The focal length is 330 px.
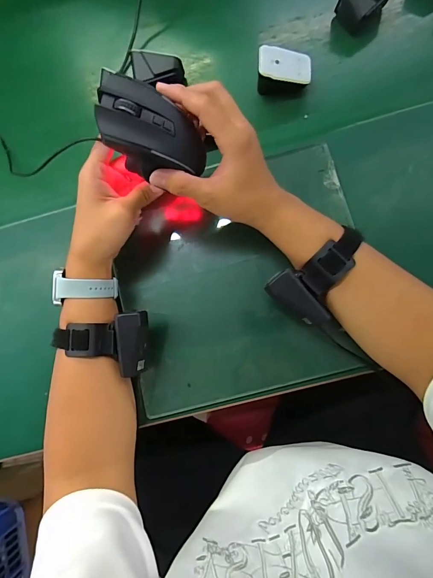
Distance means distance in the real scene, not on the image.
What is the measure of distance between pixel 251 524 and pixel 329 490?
104 mm

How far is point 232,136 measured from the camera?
11.68 inches

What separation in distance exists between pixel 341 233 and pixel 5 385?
1.452 ft

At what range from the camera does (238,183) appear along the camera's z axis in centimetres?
31.8

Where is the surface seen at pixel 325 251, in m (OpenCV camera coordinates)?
(0.108, -0.038, 0.328)

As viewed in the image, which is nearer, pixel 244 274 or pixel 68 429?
pixel 68 429

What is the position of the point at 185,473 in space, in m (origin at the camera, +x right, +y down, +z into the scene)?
(-0.059, 0.348, 0.624)

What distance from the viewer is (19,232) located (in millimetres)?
440

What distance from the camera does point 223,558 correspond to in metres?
0.311

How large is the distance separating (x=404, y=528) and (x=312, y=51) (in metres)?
0.543

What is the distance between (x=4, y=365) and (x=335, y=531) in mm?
418

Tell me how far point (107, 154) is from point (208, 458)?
1.817 ft

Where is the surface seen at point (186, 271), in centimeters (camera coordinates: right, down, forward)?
(-3.8, -2.2, 41.7)

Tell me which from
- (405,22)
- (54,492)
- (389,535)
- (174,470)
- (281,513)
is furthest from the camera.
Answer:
(174,470)

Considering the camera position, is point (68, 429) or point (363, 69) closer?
point (68, 429)

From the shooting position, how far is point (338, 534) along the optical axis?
0.281m

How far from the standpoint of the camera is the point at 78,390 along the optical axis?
1.117 feet

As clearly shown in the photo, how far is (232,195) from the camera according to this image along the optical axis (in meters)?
0.324

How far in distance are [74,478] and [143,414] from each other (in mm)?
97

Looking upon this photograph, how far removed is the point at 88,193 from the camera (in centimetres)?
33.3

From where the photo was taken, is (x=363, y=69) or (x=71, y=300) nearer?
(x=71, y=300)

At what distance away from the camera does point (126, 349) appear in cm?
35.0

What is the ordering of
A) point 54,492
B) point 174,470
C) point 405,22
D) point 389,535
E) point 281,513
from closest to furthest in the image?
point 389,535 → point 54,492 → point 281,513 → point 405,22 → point 174,470
